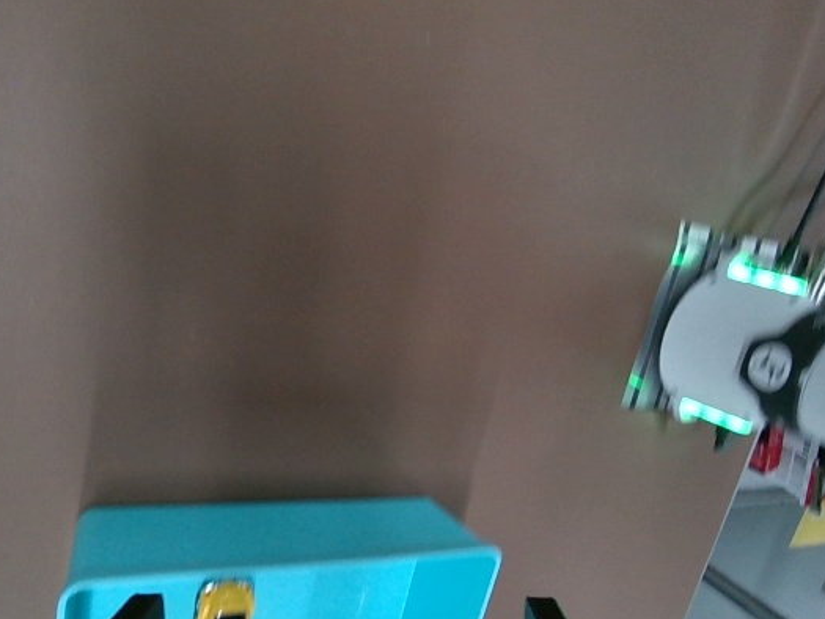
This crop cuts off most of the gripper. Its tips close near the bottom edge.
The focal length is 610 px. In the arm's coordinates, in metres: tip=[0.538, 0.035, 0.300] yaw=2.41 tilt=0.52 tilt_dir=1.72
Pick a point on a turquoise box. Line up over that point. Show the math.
Turquoise box: at (371, 586)
Going straight down, the gripper lands at: (191, 307)
Error right in the image ~ 0.126 m
Error up in the image ~ -0.293 m
Image right, in the arm's axes = (cos(yaw), sin(yaw)) = (cos(2.41), sin(2.41)) = (-0.744, 0.668)
Image up, in the arm's axes = (-sin(yaw), cos(yaw)) = (-0.668, -0.744)
Move = error right * image right + error up * image up = 0.126 * (-0.744, 0.668) + (-0.293) * (-0.668, -0.744) = (0.102, 0.302) m
Goal = tip + move = (0.538, 0.035) + (0.102, 0.302) = (0.640, 0.337) m
Distance to move = sqrt(0.102**2 + 0.302**2) = 0.319 m
Lined up before the move (within 0.02 m)? 0.319 >= 0.02, so no
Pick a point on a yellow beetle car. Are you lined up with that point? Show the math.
Yellow beetle car: at (225, 607)
Going straight down, the gripper lands at: (191, 307)
Error right in the image ~ -0.012 m (measured in the arm's xy plane; from this camera angle, the point appears right of the landing spot)
Error up in the image ~ -0.240 m
Image right, in the arm's axes = (cos(yaw), sin(yaw)) = (cos(2.41), sin(2.41)) = (-0.744, 0.668)
Image up, in the arm's axes = (-sin(yaw), cos(yaw)) = (-0.668, -0.744)
Move = error right * image right + error up * image up = -0.012 * (-0.744, 0.668) + (-0.240) * (-0.668, -0.744) = (0.169, 0.171) m
Goal = tip + move = (0.538, 0.035) + (0.169, 0.171) = (0.707, 0.206) m
Distance to move = sqrt(0.169**2 + 0.171**2) = 0.240 m
Lined up (within 0.02 m)? 0.240 >= 0.02, so no
